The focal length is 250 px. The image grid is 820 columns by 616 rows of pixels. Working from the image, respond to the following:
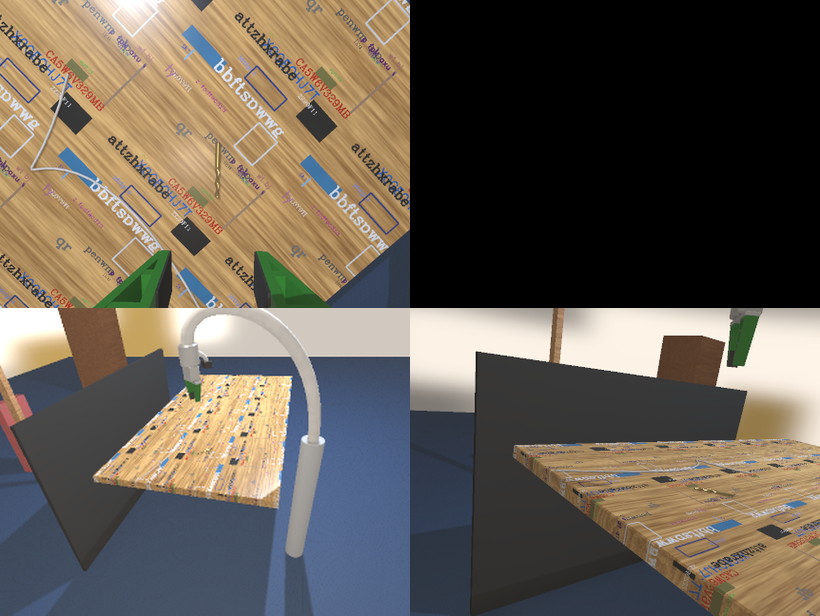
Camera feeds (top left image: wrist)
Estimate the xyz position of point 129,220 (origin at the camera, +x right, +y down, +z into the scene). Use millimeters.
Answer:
(-99, 87, 330)

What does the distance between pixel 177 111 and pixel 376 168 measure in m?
0.265

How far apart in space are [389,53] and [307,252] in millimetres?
273

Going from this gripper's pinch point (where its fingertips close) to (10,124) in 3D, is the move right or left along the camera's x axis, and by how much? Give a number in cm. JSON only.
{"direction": "left", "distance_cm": 25.1}

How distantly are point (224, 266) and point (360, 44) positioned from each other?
332 millimetres

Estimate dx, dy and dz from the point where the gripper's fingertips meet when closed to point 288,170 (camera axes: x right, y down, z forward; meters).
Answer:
(0.105, -0.028, 0.219)

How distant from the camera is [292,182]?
32.5cm

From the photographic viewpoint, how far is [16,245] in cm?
33.3

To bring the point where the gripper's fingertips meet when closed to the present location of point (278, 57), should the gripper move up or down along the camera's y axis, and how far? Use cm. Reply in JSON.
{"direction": "up", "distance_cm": 16.8}

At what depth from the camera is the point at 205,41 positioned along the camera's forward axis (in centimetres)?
31.1

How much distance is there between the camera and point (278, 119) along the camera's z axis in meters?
0.319

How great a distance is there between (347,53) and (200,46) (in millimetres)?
182

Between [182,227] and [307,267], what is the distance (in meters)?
0.176

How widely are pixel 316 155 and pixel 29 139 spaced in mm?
369

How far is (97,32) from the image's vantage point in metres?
0.311

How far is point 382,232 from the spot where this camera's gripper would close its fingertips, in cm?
32.6

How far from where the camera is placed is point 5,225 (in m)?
0.331

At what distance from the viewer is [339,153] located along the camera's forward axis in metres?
0.322

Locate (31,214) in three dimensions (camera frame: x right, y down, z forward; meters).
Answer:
(-0.228, 0.079, 0.330)

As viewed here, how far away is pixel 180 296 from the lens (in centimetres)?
33.9

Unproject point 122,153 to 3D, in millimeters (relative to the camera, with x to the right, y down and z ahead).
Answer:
(-107, -1, 323)

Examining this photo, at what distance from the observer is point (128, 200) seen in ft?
1.076

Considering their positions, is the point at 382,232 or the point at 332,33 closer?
the point at 332,33
